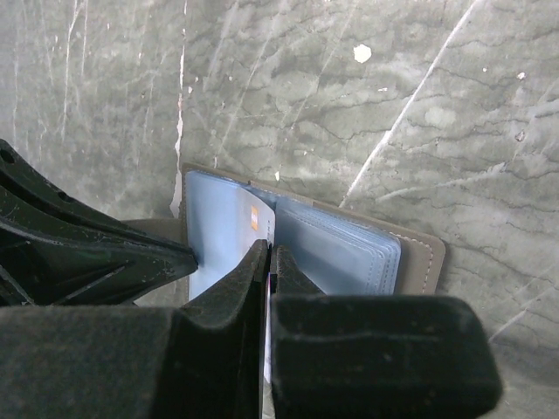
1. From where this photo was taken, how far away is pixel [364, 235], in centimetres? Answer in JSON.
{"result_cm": 14.2}
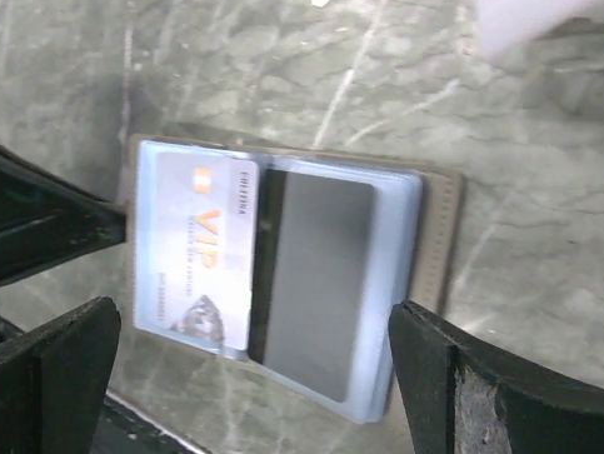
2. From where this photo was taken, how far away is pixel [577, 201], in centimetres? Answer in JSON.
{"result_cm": 15.5}
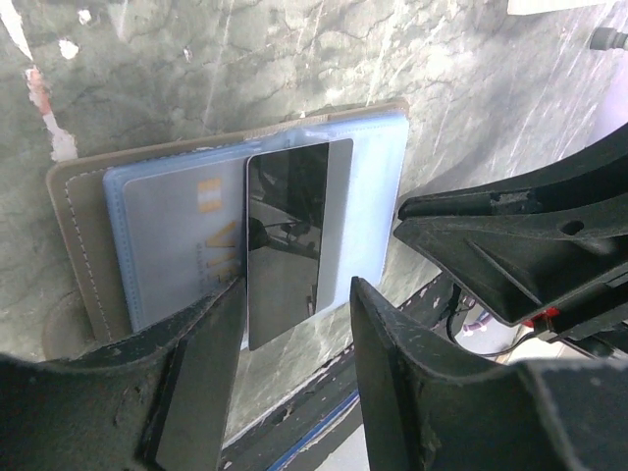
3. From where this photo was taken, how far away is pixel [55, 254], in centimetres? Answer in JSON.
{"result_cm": 10.9}
